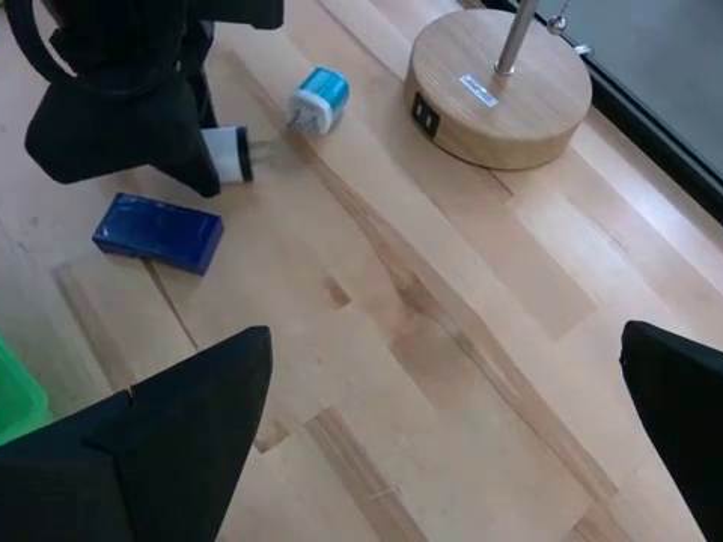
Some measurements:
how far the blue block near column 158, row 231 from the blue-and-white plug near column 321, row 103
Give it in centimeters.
My estimate is 13.1 centimeters.
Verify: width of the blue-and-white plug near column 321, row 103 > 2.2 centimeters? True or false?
true
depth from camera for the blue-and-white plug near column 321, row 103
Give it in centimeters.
It's about 32.7 centimeters away.
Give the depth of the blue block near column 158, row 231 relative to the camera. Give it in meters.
Roughly 0.279 meters.
